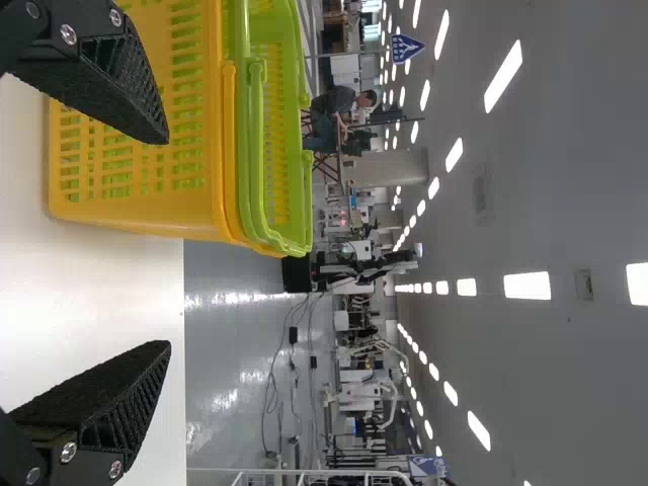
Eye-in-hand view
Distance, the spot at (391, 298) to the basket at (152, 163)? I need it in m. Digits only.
8.16

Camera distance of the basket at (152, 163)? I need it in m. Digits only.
0.33

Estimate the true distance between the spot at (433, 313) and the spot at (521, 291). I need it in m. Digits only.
3.81

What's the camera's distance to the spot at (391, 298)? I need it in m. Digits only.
8.26

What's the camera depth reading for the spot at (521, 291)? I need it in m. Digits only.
4.39

